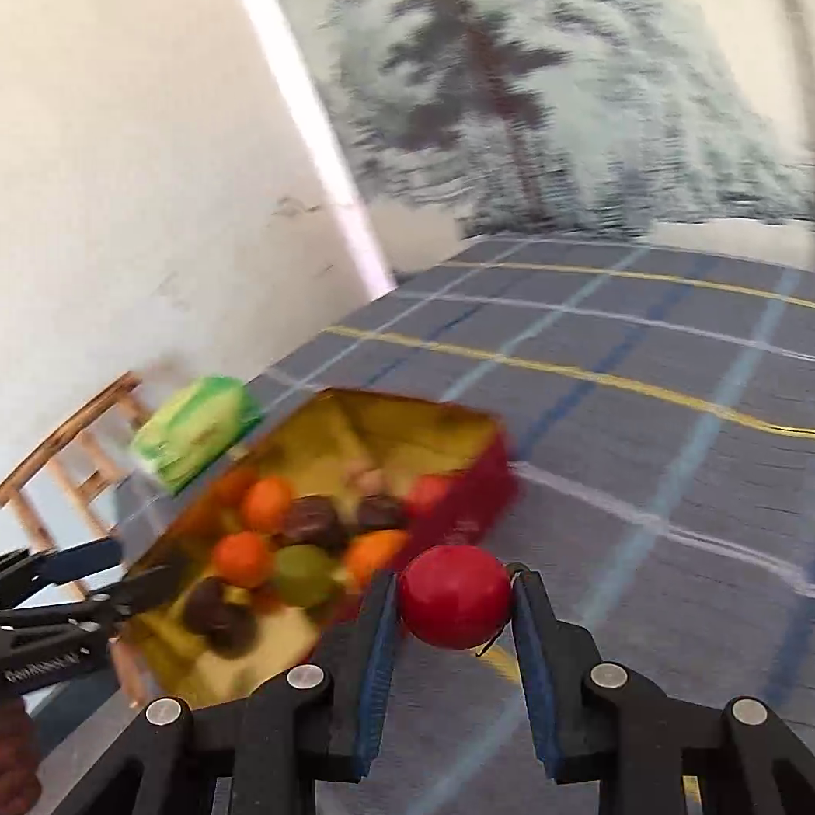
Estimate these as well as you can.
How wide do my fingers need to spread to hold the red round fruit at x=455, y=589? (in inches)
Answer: 1.0 inches
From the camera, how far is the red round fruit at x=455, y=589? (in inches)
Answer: 4.2 inches
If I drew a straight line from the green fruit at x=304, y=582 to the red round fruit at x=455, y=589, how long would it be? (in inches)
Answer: 6.6 inches
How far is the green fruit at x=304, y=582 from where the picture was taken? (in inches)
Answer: 9.8 inches
